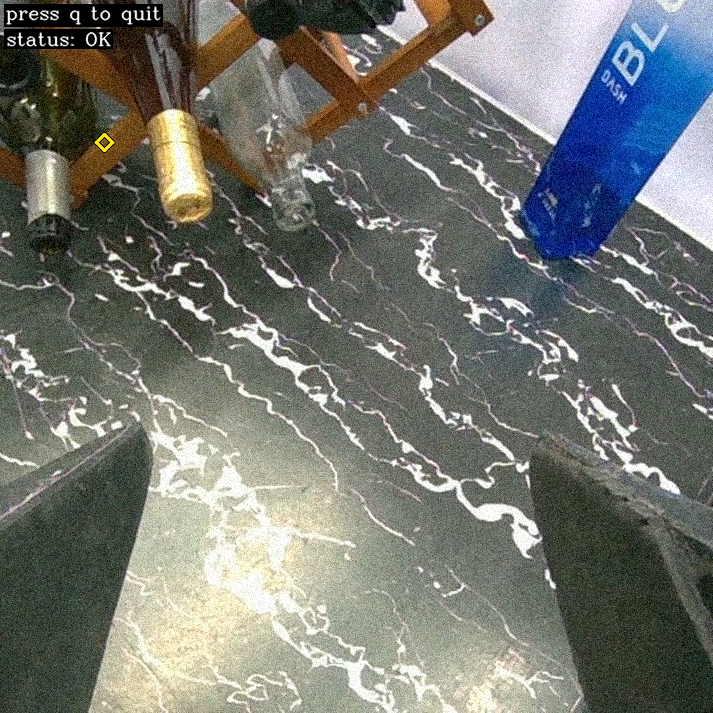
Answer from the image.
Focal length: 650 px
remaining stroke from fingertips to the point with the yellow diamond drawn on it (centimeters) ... 34.9
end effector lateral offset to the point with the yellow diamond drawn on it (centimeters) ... left: 17.7
